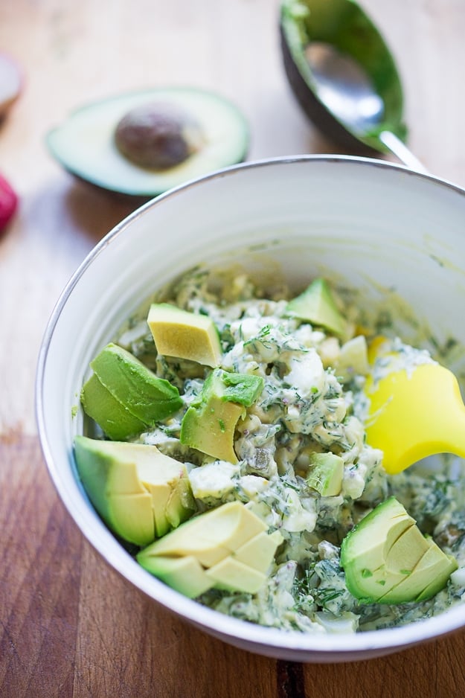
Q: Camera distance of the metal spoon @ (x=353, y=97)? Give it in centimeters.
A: 53.7cm
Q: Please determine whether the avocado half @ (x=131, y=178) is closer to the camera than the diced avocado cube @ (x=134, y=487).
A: No
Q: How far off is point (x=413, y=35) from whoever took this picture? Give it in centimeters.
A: 58.4cm
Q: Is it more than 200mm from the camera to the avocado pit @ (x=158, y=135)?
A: Yes
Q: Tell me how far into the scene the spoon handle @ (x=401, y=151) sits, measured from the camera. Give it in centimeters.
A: 50.3cm
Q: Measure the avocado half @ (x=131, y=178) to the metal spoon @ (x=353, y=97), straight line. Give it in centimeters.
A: 12.7cm
